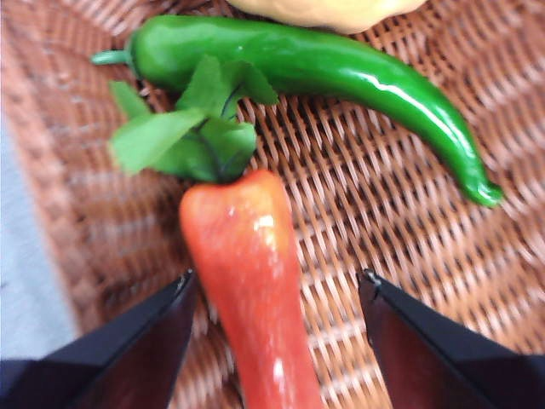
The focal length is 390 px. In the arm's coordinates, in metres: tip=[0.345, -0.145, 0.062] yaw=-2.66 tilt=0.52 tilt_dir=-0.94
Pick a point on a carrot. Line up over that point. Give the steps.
Carrot: pixel (248, 282)
Where the gripper would land: (287, 278)
Offset right in the image ≈ -0.011 m
Offset up in the image ≈ 0.000 m
Image right, in the arm's axes = (cos(yaw), sin(yaw)) = (cos(-2.66), sin(-2.66)) = (-0.886, -0.463)
Image up, in the arm's axes = (-sin(yaw), cos(yaw)) = (0.463, -0.886)
Move = offset right × image right + offset up × image up = -0.011 × (-0.886, -0.463) + 0.000 × (0.463, -0.886) = (0.010, 0.005) m
New position = tip + move = (0.345, -0.145) + (0.010, 0.005) = (0.355, -0.140) m
Length of the move = √(0.010² + 0.005²) = 0.011 m
Lined up before moving (within 0.02 m)? 0.011 < 0.02, so yes
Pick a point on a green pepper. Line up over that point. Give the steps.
Green pepper: pixel (324, 67)
Where the gripper would land: (287, 278)
Offset right in the image ≈ 0.018 m
Offset up in the image ≈ 0.086 m
Image right, in the arm's axes = (cos(yaw), sin(yaw)) = (cos(-2.66), sin(-2.66)) = (-0.886, -0.463)
Image up, in the arm's axes = (-sin(yaw), cos(yaw)) = (0.463, -0.886)
Move = offset right × image right + offset up × image up = 0.018 × (-0.886, -0.463) + 0.086 × (0.463, -0.886) = (0.024, -0.085) m
New position = tip + move = (0.345, -0.145) + (0.024, -0.085) = (0.369, -0.230) m
Length of the move = √(0.024² + (-0.085)²) = 0.088 m
Lined up before moving (within 0.02 m)? 0.088 ≥ 0.02, so no
